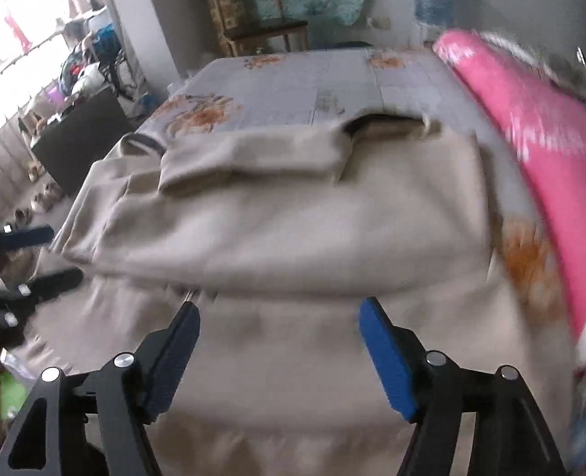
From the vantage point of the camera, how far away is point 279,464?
0.121 metres

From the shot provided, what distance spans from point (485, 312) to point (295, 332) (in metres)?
0.129

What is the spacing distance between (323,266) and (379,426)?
11.2 centimetres

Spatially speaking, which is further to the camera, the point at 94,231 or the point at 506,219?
the point at 94,231

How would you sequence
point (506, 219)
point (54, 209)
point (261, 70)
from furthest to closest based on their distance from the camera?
point (54, 209) > point (261, 70) > point (506, 219)

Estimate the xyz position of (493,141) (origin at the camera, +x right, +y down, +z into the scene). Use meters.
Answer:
(0.252, -0.118, 0.265)

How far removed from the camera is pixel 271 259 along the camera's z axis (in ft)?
0.648

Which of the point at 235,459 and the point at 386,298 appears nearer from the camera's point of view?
the point at 235,459

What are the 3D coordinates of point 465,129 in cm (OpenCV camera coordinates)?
(22.5, -13.8, 28.9)

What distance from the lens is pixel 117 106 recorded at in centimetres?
116.1

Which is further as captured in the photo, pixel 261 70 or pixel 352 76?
pixel 261 70

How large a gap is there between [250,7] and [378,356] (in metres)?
2.114

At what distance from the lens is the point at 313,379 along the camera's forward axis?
0.154 meters

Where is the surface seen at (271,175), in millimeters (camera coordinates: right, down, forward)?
(-20, -60, 261)

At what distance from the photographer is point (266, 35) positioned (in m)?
1.088

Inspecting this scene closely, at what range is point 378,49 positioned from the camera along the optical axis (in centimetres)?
52.5

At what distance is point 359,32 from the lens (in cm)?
145.4

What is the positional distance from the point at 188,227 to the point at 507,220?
296mm

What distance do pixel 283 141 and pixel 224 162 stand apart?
6.2 centimetres

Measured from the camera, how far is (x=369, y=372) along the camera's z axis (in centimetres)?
15.1

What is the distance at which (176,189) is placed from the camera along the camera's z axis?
10.57 inches

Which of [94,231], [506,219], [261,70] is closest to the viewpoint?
[506,219]

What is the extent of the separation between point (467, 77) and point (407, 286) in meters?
0.507
